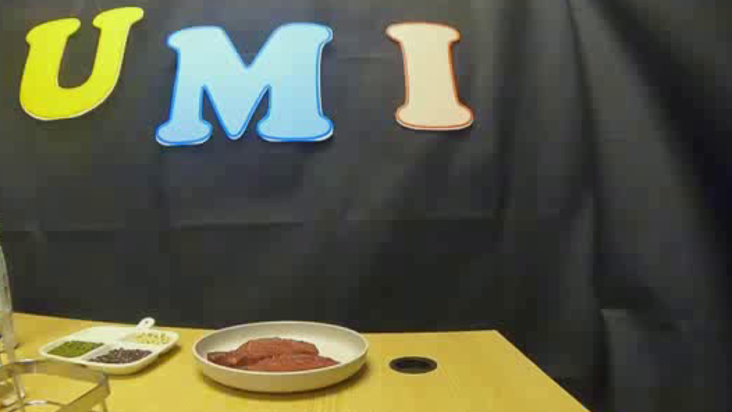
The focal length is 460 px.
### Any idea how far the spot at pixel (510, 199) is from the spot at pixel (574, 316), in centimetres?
30.0

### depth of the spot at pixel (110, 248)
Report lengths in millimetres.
808

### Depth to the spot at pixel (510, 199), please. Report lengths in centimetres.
89.2

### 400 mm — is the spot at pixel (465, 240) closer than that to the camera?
No.

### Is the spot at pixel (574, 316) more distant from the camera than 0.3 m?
Yes.

